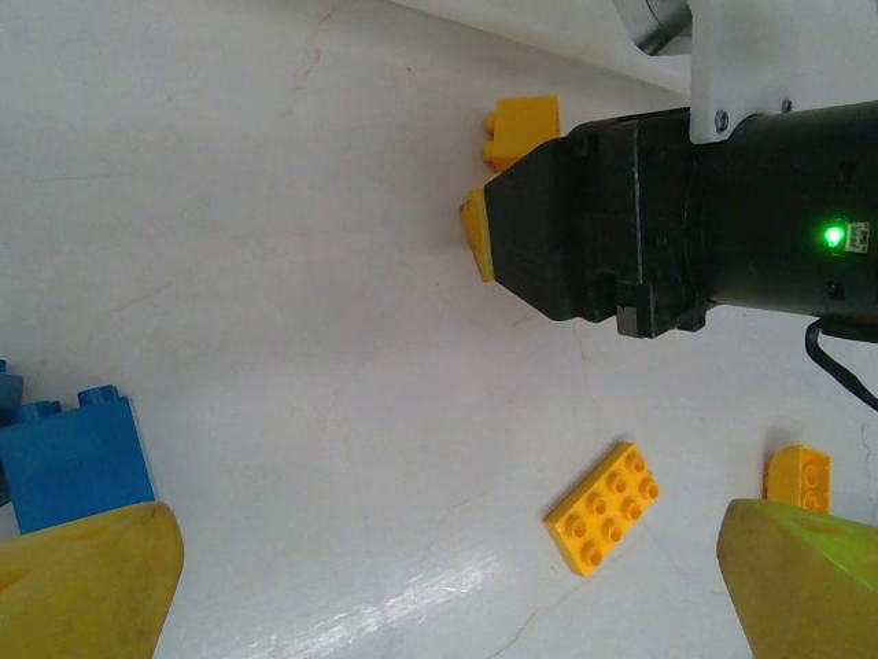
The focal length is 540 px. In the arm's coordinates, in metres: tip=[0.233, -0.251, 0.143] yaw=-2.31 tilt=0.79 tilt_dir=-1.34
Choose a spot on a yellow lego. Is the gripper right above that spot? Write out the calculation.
Yellow lego: at (593, 518)
Going straight down, the gripper lands at: (283, 476)
Gap right in the picture ≈ 0.143 m
Gap up in the picture ≈ -0.026 m
Picture right, in the arm's axes = (cos(yaw), sin(yaw)) = (cos(-2.31), sin(-2.31)) = (-0.674, -0.739)
Picture up, in the arm's axes = (-sin(yaw), cos(yaw)) = (0.739, -0.674)
Move = gap right × picture right + gap up × picture up = 0.143 × (-0.674, -0.739) + (-0.026) × (0.739, -0.674) = (-0.116, -0.088) m
New position = tip + move = (0.233, -0.251) + (-0.116, -0.088) = (0.117, -0.339) m
Distance to move = √((-0.116)² + (-0.088)²) = 0.146 m
Lined up (within 0.02 m)? 0.146 ≥ 0.02, so no
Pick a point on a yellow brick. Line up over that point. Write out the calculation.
Yellow brick: at (519, 124)
Going straight down, the gripper lands at: (283, 476)
Gap right in the picture ≈ 0.098 m
Gap up in the picture ≈ 0.157 m
Picture right, in the arm's axes = (cos(yaw), sin(yaw)) = (cos(-2.31), sin(-2.31)) = (-0.674, -0.739)
Picture up, in the arm's axes = (-sin(yaw), cos(yaw)) = (0.739, -0.674)
Move = gap right × picture right + gap up × picture up = 0.098 × (-0.674, -0.739) + 0.157 × (0.739, -0.674) = (0.050, -0.178) m
New position = tip + move = (0.233, -0.251) + (0.050, -0.178) = (0.283, -0.429) m
Distance to move = √(0.050² + (-0.178)²) = 0.185 m
Lined up before moving (within 0.02 m)? 0.185 ≥ 0.02, so no
